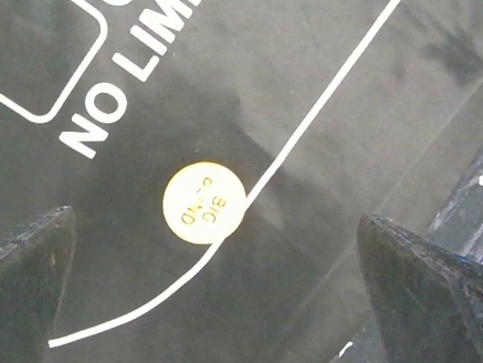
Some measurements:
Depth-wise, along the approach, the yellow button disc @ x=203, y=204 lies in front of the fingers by 8.7cm.
